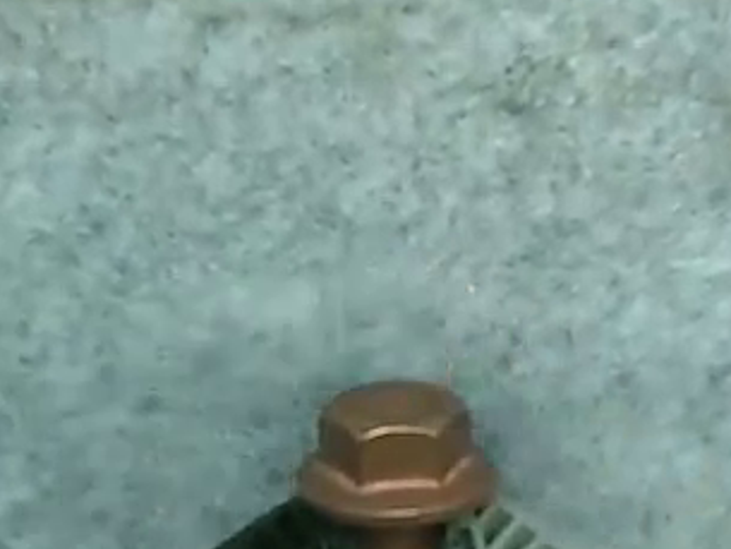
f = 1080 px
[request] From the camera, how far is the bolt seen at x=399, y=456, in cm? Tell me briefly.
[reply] The estimated depth of the bolt seen at x=399, y=456 from the camera is 10.6 cm.
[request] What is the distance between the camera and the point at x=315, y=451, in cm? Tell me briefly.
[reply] From the lens, the point at x=315, y=451 is about 11.3 cm away.
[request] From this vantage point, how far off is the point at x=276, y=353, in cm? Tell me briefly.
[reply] Looking through the camera, the point at x=276, y=353 is about 11.9 cm away.
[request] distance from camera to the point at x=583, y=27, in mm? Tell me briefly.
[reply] In this image, the depth of the point at x=583, y=27 is roughly 113 mm.
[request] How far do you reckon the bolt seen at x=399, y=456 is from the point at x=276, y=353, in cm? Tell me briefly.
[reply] From the bolt seen at x=399, y=456 to the point at x=276, y=353 it is 2.1 cm.
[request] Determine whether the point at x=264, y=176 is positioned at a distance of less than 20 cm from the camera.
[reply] Yes
